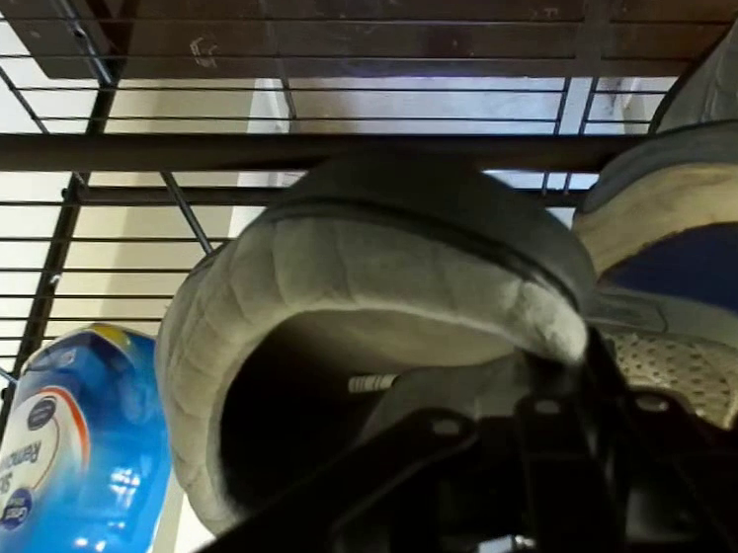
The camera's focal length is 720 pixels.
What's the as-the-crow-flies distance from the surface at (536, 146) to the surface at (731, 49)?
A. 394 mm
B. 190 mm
B

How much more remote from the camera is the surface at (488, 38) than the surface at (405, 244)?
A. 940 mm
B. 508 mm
B

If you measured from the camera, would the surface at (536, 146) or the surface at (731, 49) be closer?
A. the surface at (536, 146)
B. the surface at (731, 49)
A

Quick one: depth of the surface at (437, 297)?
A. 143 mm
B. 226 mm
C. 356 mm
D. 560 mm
A

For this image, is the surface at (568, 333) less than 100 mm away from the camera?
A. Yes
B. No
B

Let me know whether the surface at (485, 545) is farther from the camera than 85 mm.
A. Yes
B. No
A

